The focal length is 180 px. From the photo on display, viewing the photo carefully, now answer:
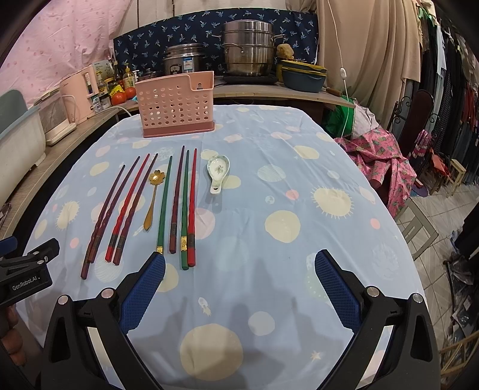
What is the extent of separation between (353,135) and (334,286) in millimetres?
990

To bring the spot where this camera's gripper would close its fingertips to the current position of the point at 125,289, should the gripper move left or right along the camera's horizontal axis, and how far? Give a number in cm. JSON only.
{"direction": "left", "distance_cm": 5.5}

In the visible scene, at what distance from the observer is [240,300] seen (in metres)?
0.158

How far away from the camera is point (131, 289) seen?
0.225ft

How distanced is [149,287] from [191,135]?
383mm

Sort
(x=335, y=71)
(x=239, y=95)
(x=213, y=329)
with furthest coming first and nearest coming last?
(x=335, y=71) > (x=239, y=95) > (x=213, y=329)

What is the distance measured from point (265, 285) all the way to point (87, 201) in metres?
0.320

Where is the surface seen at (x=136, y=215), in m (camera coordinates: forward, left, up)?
(0.232, 0.147, -0.019)

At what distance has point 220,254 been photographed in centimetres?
19.5

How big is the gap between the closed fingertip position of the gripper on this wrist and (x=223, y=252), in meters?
0.073

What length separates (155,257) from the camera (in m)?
0.098

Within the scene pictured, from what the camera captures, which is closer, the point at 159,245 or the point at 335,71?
the point at 159,245

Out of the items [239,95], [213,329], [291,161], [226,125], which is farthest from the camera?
[239,95]

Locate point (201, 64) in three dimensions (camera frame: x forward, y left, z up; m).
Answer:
(0.830, 0.222, 0.781)

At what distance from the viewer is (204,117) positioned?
40.4 cm

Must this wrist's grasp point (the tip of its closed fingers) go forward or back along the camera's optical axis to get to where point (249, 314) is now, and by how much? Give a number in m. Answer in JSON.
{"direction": "forward", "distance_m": 0.019}

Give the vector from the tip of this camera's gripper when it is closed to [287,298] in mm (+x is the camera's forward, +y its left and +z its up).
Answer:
(30, -44, -56)

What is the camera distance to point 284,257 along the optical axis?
192mm

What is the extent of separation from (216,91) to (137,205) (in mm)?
638

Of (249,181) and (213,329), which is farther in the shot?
(249,181)

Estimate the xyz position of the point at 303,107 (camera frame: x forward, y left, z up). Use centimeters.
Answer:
(77.1, -30.2, 44.9)

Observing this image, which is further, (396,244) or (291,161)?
(291,161)

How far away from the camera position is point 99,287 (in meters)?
0.151

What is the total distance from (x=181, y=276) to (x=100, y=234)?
14.3 cm

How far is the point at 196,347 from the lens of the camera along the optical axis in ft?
0.398

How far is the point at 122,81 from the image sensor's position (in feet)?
2.651

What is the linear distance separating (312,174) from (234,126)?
235mm
